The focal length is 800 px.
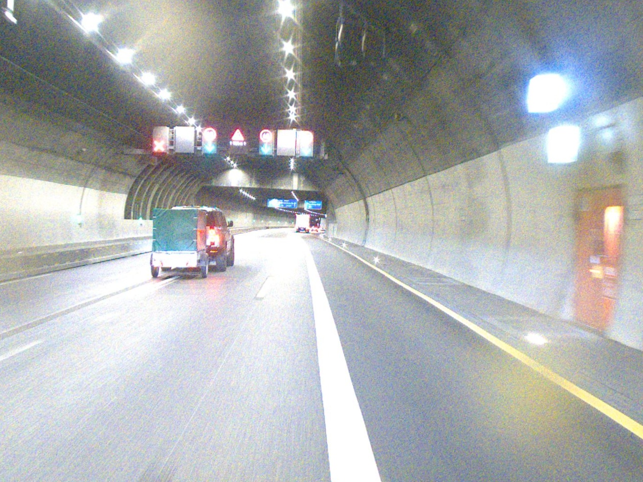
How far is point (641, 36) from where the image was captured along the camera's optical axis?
8867mm

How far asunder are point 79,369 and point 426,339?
14.7 feet

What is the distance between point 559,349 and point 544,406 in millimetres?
2580

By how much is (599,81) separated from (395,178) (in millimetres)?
23611

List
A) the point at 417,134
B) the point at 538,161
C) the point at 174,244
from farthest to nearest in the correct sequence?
the point at 417,134
the point at 174,244
the point at 538,161

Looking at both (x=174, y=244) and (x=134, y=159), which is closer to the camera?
(x=174, y=244)

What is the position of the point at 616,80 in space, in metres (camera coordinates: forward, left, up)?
(10.27, -3.83, 2.00)

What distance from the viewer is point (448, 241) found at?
2410 cm

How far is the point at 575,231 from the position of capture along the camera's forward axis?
42.5 feet

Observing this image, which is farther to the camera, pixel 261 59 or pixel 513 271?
pixel 261 59

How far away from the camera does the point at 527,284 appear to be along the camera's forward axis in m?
15.2

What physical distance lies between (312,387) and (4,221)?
29.2 m

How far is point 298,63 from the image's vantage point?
2944cm

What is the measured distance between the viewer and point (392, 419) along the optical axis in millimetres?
6219

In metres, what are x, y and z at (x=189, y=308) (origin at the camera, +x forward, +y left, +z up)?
(13.70, 2.26, -1.11)

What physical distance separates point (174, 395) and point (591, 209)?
308 inches

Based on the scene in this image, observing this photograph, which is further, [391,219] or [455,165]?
[391,219]

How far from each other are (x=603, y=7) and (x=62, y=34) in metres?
20.8

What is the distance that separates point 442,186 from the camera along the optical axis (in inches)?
975

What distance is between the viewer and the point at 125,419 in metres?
6.08

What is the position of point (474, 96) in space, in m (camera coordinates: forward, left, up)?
(16.98, -3.28, 2.95)

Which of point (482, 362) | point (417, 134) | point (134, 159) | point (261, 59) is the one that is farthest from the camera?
point (134, 159)

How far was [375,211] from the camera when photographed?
4695cm
